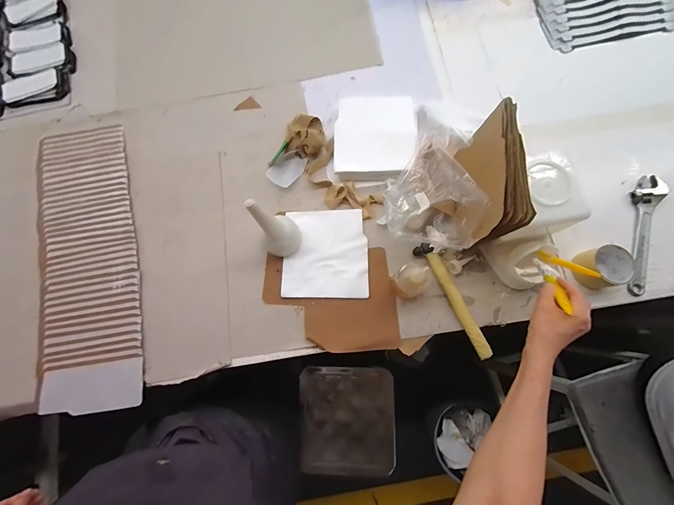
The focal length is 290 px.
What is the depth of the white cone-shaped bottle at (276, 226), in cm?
58.4
